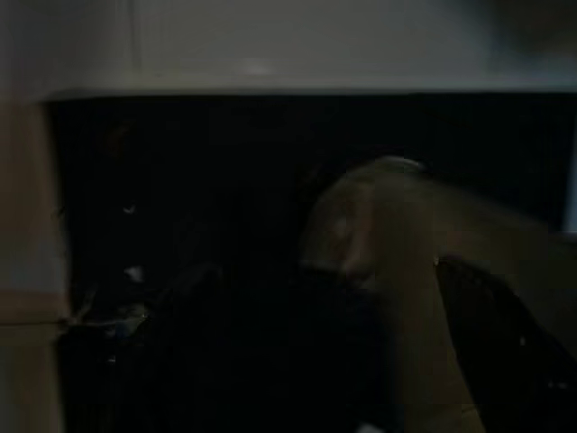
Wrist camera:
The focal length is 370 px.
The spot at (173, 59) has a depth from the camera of 56.2 cm.
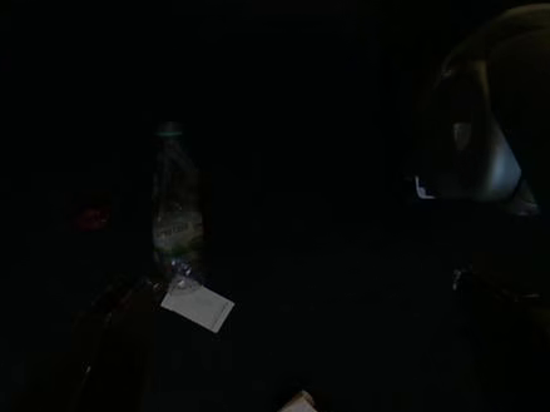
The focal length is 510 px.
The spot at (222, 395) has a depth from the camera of 70.0 cm.
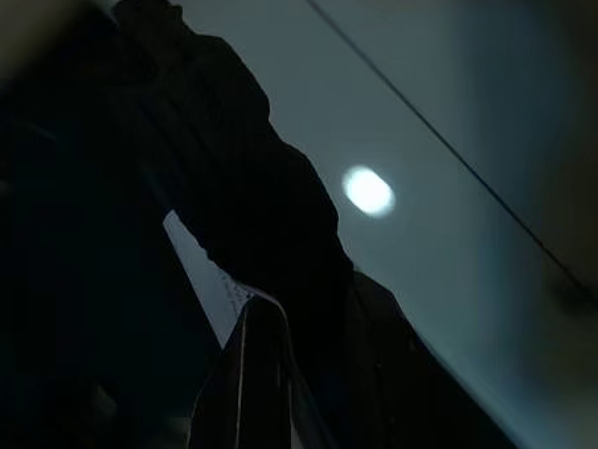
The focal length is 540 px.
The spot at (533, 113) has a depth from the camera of 87.1 cm.
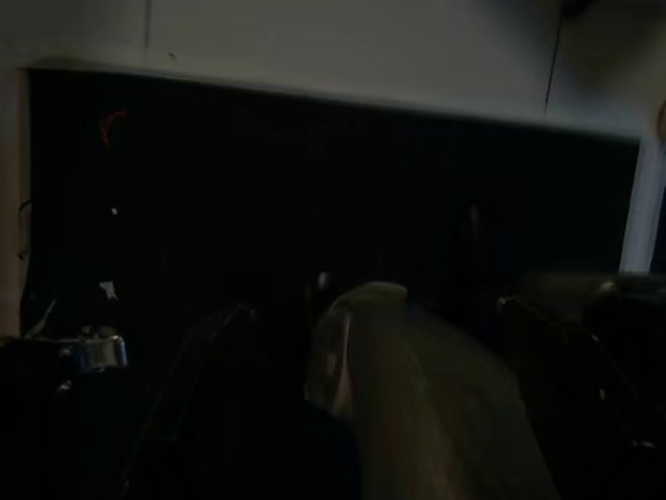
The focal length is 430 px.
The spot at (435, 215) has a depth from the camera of 66.2 cm.
